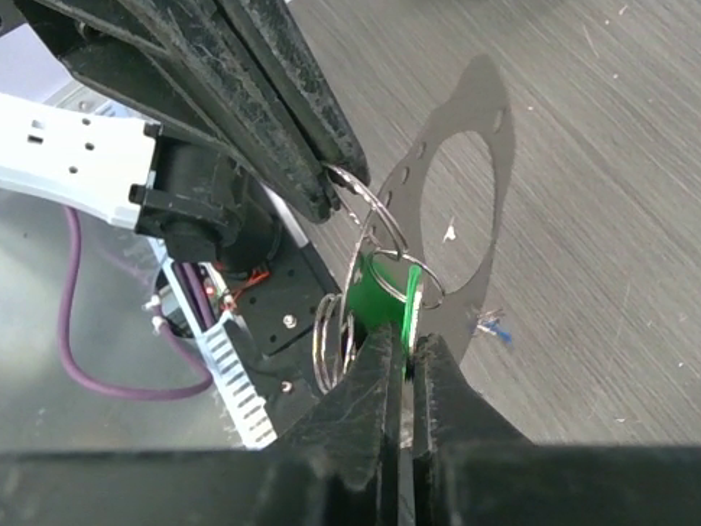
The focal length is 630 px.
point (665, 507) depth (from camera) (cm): 3.1
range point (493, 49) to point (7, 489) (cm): 56.7
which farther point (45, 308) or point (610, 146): point (45, 308)
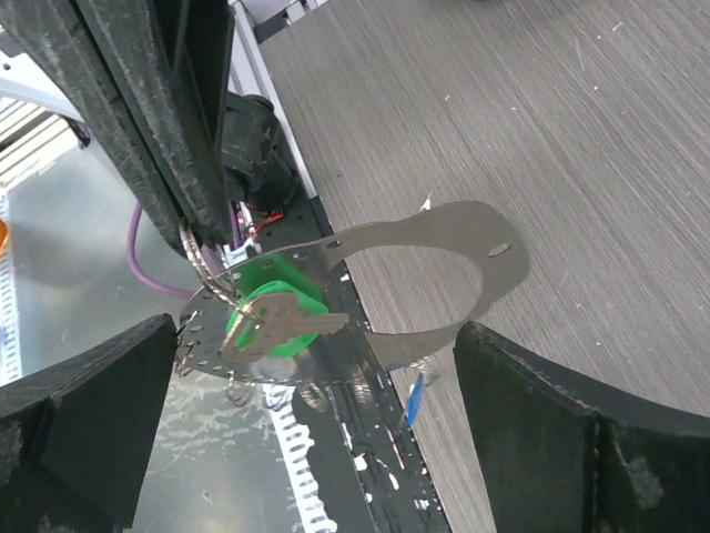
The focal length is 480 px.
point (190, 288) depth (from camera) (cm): 55.4
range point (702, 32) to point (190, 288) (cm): 56.7
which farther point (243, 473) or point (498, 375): point (243, 473)
